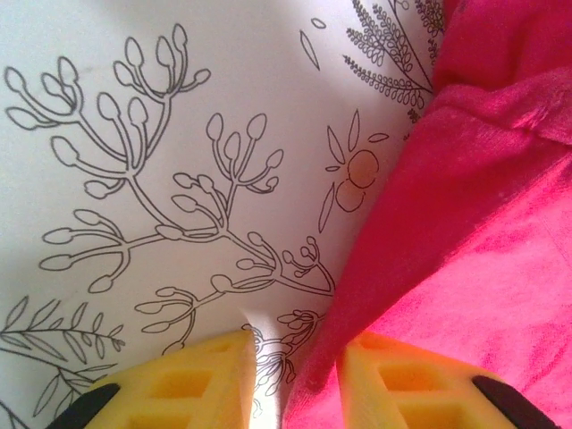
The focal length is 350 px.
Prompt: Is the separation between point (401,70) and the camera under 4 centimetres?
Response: no

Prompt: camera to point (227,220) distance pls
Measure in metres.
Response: about 0.081 metres

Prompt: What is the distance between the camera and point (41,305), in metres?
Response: about 0.068 metres

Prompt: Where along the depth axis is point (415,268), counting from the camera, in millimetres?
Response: about 84 millimetres

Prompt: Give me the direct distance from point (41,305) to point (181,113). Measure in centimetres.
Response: about 4.7 centimetres

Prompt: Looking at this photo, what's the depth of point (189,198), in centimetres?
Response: about 7.6 centimetres

